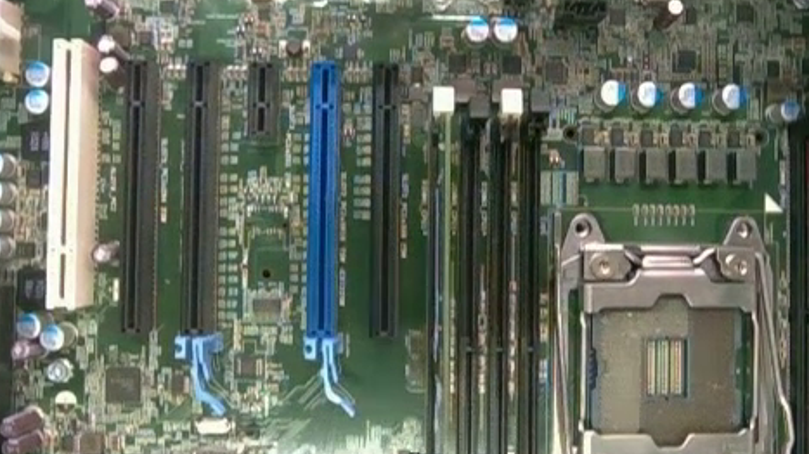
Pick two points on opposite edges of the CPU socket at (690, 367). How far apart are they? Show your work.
True size ≈ 7.7 cm
Opposite edges: (553, 367), (780, 367)
Size in the image = 780 - 553 = 227 px
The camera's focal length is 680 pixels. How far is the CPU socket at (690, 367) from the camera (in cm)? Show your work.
Distance = focal length · true size / size in the image = 680 · 7.7 / 227 = 23.1 cm
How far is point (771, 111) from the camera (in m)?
0.234
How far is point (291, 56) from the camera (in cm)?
23.1
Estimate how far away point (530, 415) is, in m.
0.228
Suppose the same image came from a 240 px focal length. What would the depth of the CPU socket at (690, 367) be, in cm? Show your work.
Distance = focal length · true size / size in the image = 240 · 7.7 / 227 = 8.1 cm
